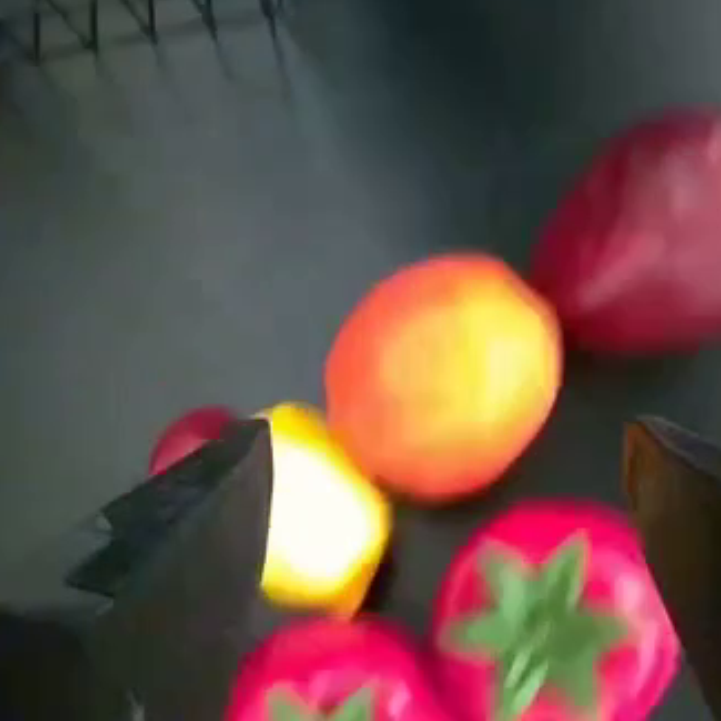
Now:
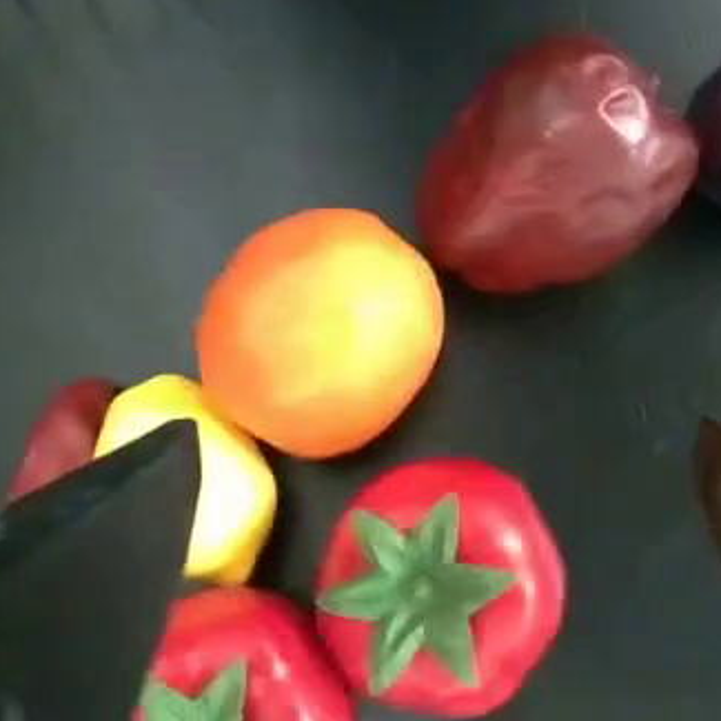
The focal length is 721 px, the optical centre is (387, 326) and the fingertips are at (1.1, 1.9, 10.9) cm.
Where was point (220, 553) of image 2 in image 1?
[334, 583]
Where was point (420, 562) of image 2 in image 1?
[545, 601]
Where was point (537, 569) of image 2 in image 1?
[654, 616]
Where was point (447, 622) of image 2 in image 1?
[570, 661]
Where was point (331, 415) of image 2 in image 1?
[452, 460]
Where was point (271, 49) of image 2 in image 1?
[391, 110]
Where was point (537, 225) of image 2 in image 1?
[656, 291]
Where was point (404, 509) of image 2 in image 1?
[524, 551]
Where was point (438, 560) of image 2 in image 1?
[563, 599]
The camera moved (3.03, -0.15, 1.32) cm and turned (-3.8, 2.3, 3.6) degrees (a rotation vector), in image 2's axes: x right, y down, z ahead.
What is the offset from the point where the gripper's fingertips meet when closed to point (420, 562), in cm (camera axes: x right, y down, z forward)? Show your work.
In image 1: (545, 601)
Lens distortion: small
Without the rotation = (545, 601) rotated by (3.8, -2.3, -3.6) degrees = (527, 536)
Parallax in x = 527 − 420 = 107 px
Pixels from centre = 527 − 387 = 140 px
Depth = (focal length × move right − pixels from centre × move ahead) ÷ parallax = (721 × 3.03 − 140 × 1.32) ÷ 107 = (2184.63 − 184.8) ÷ 107 = 1999.83 ÷ 107 = 18.7 cm
Right of the camera = (x − centre x) × depth ÷ focal length = (420 − 387) × 18.7 ÷ 721 = 0.9 cm
Down from the camera = (y − centre y) × depth ÷ focal length = (562 − 326) × 18.7 ÷ 721 = 6.1 cm
From the fingertips = (right, down, depth) − fingertips = (0.9, 6.1, 18.7) − (1.1, 1.9, 10.9) = (-0.2, 4.2, 7.8) cm
Between the fingers? no
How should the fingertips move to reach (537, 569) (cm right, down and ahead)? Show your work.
In image 1: (654, 616)
Lens distortion: small
Without the rotation = (654, 616) rotated by (3.8, -2.3, -3.6) degrees = (631, 543)
Parallax in x = 631 − 537 = 94 px
Pixels from centre = 631 − 387 = 244 px
Depth = (focal length × move right − pixels from centre × move ahead) ÷ parallax = (721 × 3.03 − 244 × 1.32) ÷ 94 = (2184.63 − 322.08) ÷ 94 = 1862.55 ÷ 94 = 19.8 cm
Right of the camera = (x − centre x) × depth ÷ focal length = (537 − 387) × 19.8 ÷ 721 = 4.1 cm
Down from the camera = (y − centre y) × depth ÷ focal length = (569 − 326) × 19.8 ÷ 721 = 6.7 cm
From the fingertips = (right, down, depth) − fingertips = (4.1, 6.7, 19.8) − (1.1, 1.9, 10.9) = (3.0, 4.8, 8.9) cm
Between the fingers? no
